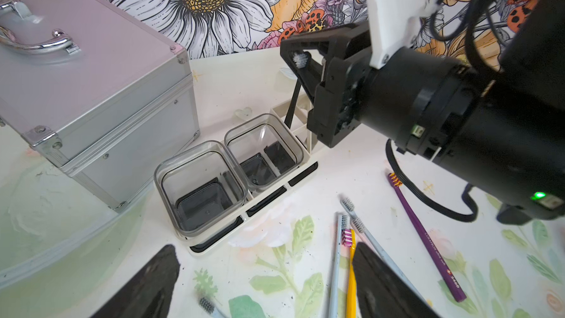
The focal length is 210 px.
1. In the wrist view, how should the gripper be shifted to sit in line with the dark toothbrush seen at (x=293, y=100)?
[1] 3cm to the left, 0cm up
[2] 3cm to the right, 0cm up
2
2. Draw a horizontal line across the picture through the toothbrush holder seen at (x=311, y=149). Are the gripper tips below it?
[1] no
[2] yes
2
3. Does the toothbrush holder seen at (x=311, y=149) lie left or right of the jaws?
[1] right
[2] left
1
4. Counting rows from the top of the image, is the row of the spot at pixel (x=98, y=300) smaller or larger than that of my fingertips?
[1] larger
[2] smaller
1
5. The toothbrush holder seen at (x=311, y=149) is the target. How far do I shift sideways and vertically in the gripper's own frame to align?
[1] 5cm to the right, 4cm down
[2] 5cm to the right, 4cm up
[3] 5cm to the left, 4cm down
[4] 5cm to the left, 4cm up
1
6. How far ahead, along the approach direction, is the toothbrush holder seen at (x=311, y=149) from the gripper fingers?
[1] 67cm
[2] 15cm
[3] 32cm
2
